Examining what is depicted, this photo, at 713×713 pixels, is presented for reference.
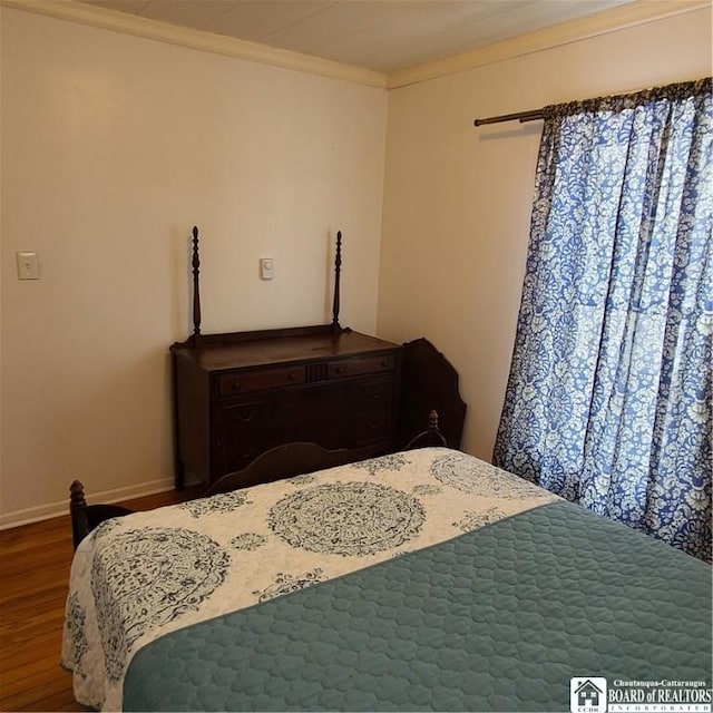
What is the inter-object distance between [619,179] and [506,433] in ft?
4.03

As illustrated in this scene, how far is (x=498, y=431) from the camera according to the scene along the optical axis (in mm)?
2842

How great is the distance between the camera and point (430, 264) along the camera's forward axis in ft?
10.7

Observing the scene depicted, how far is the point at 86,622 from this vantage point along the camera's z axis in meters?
1.44

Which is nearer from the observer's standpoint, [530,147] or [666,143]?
[666,143]

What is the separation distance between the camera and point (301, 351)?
9.86 feet

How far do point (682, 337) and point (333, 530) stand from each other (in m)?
1.47

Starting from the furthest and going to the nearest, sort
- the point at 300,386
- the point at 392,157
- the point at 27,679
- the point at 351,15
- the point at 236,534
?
the point at 392,157, the point at 300,386, the point at 351,15, the point at 27,679, the point at 236,534

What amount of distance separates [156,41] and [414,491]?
232 centimetres

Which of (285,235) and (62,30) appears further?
(285,235)

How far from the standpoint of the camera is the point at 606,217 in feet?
7.63

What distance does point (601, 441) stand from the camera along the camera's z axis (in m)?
2.40

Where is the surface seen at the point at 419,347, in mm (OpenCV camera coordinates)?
(367, -55, 3359)

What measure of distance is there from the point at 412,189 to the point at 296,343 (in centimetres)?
112

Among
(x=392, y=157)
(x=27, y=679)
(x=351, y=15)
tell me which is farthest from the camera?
(x=392, y=157)

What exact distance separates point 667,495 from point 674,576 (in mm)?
881

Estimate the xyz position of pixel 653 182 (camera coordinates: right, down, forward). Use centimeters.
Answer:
(111, -65, 216)

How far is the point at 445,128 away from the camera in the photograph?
310cm

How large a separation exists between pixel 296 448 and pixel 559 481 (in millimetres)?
1302

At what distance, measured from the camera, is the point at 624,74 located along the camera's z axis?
2.29 meters

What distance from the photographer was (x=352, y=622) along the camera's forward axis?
1.22 m

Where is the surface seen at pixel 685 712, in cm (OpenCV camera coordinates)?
(61, 65, 106)

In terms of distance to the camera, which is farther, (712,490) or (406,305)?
(406,305)
